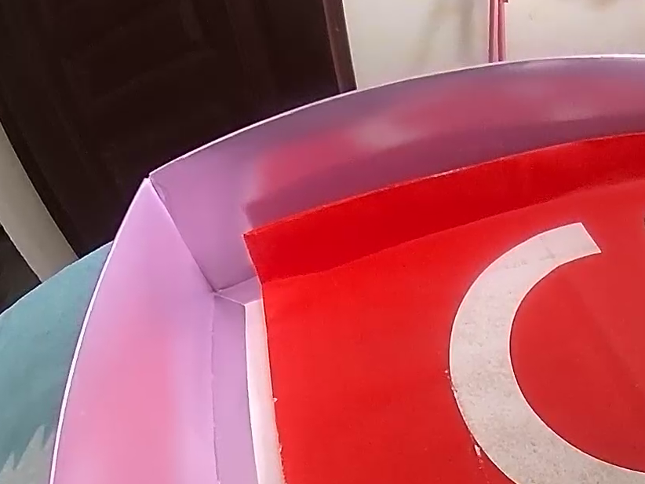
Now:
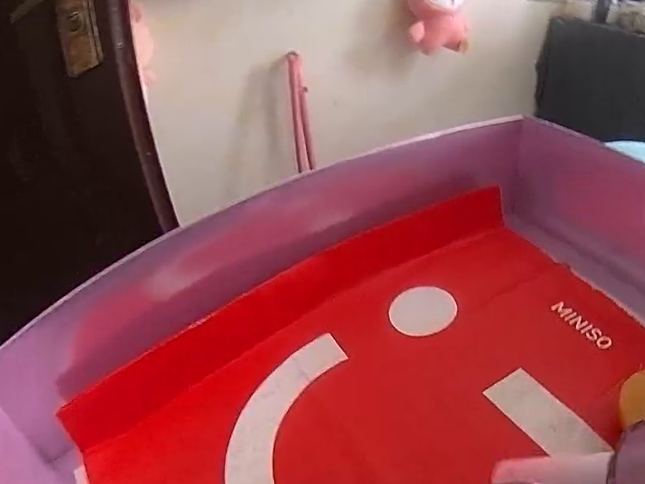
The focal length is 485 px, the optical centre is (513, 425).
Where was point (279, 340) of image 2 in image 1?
[523, 216]
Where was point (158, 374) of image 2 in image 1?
[380, 218]
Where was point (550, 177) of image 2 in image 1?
out of view
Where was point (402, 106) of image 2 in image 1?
[600, 35]
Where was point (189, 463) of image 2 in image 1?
[403, 319]
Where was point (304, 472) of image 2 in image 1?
[548, 357]
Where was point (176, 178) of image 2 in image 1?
[358, 61]
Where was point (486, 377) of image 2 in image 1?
out of view
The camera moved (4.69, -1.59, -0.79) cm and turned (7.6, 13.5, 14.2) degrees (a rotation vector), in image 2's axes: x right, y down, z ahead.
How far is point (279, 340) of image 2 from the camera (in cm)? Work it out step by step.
In image 1: (523, 216)
Lens distortion: too large to triangulate
Depth ≈ 19.8 cm
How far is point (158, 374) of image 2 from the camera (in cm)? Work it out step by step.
In image 1: (380, 218)
Lens distortion: too large to triangulate
Depth ≈ 16.5 cm
